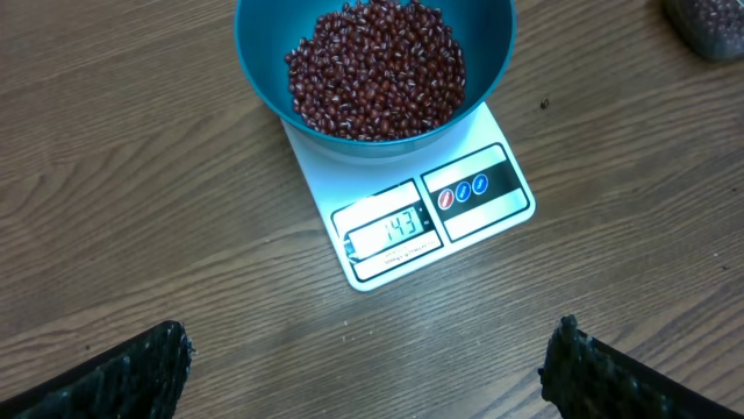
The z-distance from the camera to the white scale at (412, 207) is 281 mm.
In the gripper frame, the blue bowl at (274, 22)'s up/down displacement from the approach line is 75 mm up.
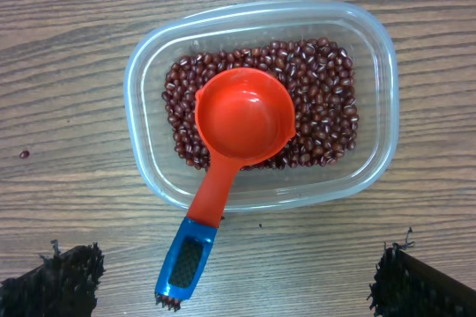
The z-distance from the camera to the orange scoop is 191 mm.
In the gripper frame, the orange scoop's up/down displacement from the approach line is 20 mm up.
